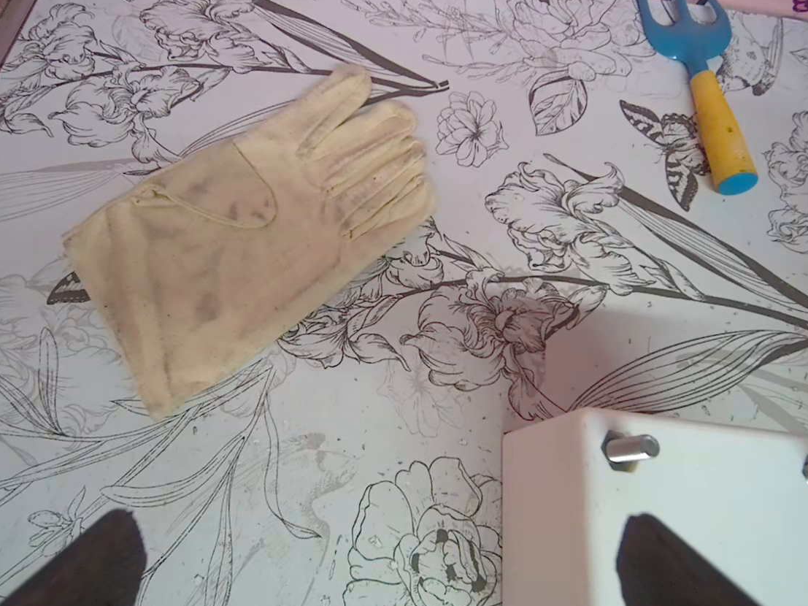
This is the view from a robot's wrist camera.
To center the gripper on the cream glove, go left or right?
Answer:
Left
